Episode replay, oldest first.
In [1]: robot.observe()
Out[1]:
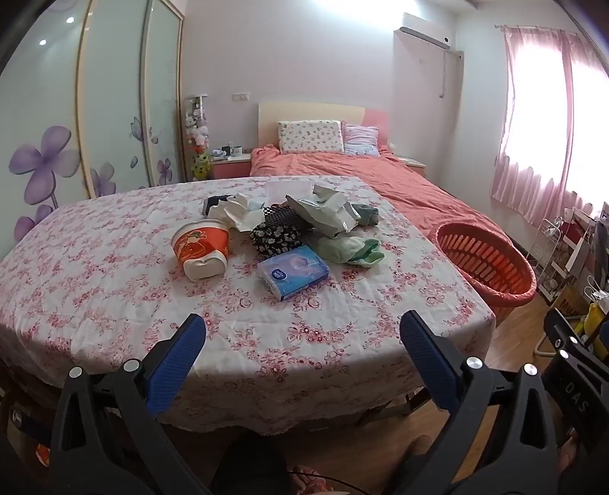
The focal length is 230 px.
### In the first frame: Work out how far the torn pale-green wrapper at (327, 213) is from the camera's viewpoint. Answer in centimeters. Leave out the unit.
31.4

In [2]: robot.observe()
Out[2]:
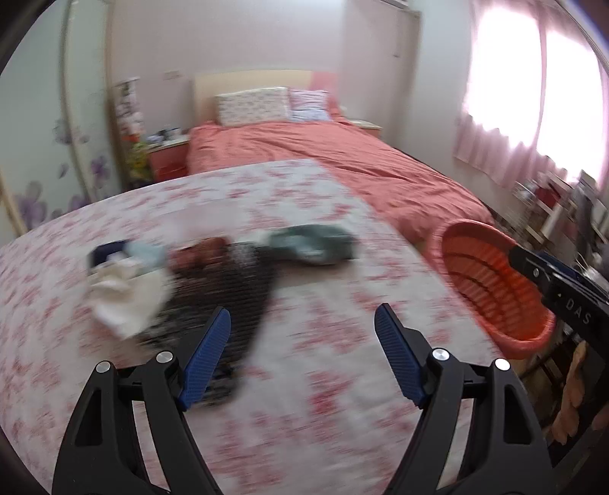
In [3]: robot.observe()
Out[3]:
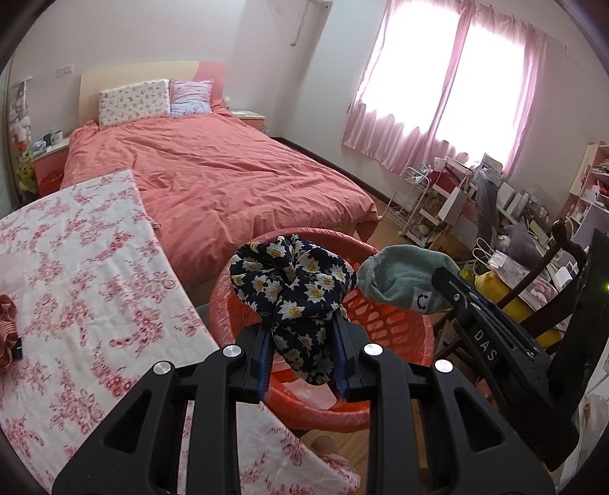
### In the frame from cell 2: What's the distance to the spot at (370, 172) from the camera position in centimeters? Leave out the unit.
117.0

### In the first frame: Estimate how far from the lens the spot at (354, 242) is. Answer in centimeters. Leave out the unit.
31.7

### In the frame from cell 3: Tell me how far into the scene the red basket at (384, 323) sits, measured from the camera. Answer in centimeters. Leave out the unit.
35.6

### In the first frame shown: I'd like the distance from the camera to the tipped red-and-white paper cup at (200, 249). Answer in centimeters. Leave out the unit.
28.3

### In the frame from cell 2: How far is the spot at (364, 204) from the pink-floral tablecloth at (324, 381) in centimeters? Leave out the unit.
28.6

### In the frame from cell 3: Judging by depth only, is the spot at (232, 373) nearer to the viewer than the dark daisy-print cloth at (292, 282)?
Yep.

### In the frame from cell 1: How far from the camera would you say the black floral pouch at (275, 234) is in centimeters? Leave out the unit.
31.1

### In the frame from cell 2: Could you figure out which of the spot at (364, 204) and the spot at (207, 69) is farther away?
spot at (207, 69)

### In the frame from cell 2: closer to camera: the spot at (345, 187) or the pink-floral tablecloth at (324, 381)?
pink-floral tablecloth at (324, 381)

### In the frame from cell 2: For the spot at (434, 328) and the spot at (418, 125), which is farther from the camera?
spot at (418, 125)

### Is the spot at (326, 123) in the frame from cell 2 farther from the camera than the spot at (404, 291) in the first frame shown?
Yep.

